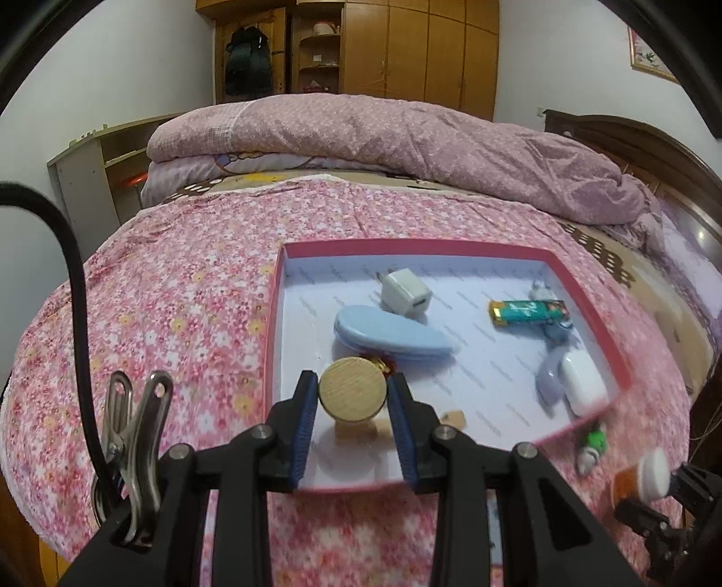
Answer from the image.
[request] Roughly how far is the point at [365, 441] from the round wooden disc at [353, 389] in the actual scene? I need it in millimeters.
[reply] About 43 millimeters
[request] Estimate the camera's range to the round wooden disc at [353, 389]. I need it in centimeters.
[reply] About 12.1 centimeters
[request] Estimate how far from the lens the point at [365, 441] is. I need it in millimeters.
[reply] About 141 millimeters
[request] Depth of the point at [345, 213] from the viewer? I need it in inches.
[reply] About 13.8 inches
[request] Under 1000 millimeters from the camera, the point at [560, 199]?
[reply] Yes
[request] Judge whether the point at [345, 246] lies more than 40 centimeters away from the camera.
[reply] No
